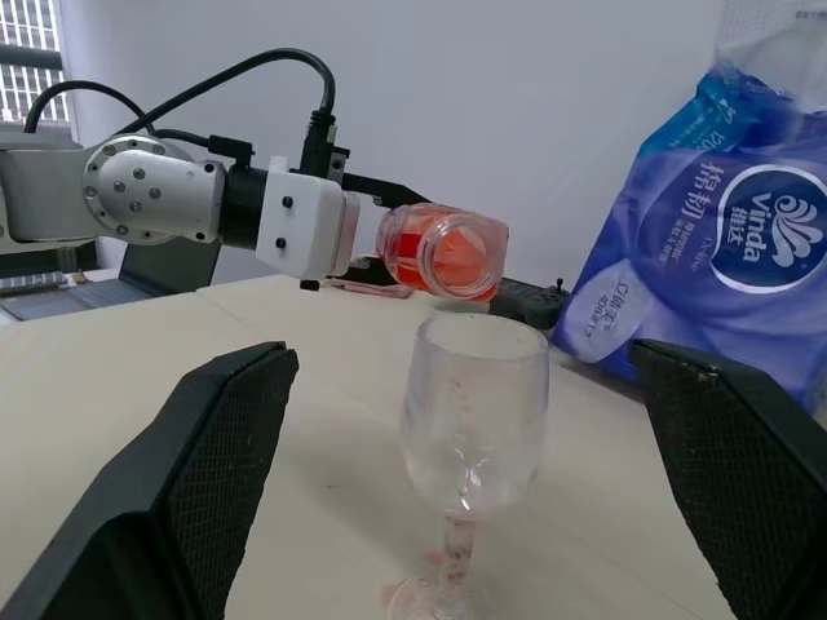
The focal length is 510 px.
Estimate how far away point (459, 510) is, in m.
0.234
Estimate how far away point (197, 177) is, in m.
0.258
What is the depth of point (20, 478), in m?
0.361
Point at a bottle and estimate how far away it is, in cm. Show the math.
Position in the image: (443, 251)
Edges: (430, 292), (451, 208)
Span in the image = √((451 − 430)² + (292 − 208)²) = 87 px
Actual span ≈ 4.2 cm
Distance = focal length × actual span ÷ span in the image = 510 × 4.2 ÷ 87 = 24.6 cm
